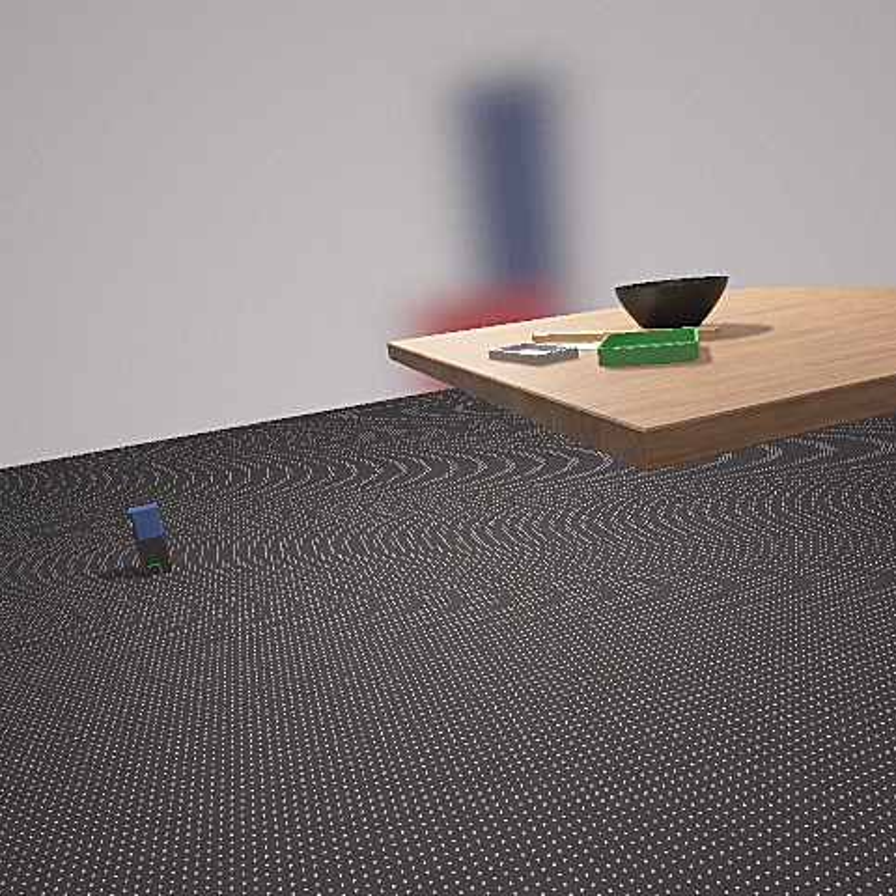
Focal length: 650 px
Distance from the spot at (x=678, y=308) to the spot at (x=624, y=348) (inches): 8.5 in
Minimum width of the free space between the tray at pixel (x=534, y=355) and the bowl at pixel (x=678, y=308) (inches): 5.5 in
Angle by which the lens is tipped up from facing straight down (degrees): 74°
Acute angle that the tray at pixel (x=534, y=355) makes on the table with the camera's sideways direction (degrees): 64°
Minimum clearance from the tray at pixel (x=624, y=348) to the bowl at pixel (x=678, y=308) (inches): 3.2 in
